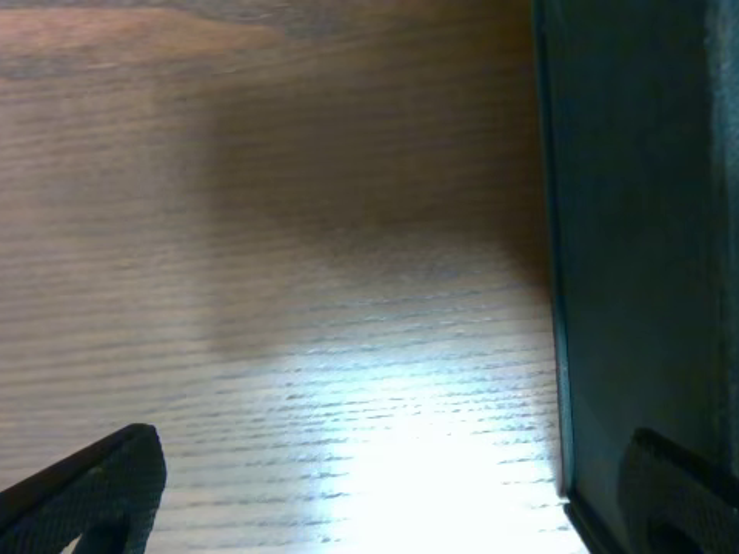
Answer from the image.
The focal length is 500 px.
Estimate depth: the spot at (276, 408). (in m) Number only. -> 0.160
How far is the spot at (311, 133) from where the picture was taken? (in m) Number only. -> 0.150
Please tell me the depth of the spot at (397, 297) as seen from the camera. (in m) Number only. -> 0.155
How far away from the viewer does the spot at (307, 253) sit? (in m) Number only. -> 0.154
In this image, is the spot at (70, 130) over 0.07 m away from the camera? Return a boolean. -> true
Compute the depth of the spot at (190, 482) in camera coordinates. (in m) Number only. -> 0.164
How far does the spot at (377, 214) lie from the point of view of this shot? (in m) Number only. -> 0.152
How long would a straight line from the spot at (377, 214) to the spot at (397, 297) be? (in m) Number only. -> 0.026
